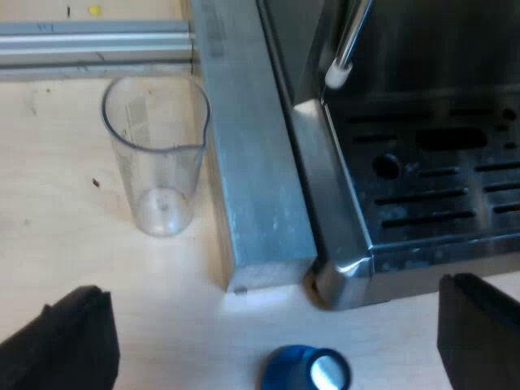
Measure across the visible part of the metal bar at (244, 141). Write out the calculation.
True size ≈ 4.9 cm
Edges: (215, 146), (288, 136)
Apparent size = √((288 − 215)² + (146 − 136)²) = 74 px
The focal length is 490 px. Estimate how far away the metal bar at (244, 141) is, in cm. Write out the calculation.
Depth = focal length × true size / apparent size = 490 × 4.9 / 74 = 32.4 cm
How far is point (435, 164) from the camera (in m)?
0.33
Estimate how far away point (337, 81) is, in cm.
30.8
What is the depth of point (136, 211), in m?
0.31
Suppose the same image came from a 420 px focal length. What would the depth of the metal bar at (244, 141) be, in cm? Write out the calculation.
Depth = focal length × true size / apparent size = 420 × 4.9 / 74 = 27.8 cm
